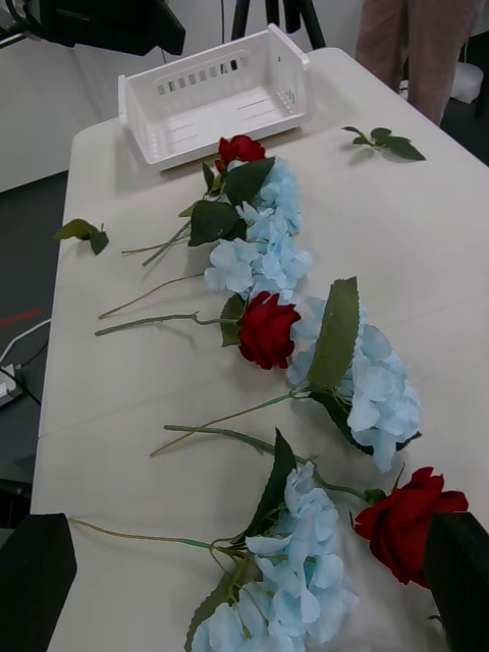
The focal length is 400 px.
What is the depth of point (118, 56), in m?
2.112
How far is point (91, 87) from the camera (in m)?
2.203
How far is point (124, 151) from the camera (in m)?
0.923
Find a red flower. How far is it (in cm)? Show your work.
Pixel: (409, 526)
Edge pixels: (381, 562), (455, 491)
Span in the image = √((455 - 381)² + (562 - 491)²) = 103 px
Actual span ≈ 8.2 cm
Distance = focal length × actual span / span in the image = 400 × 8.2 / 103 = 31.8 cm
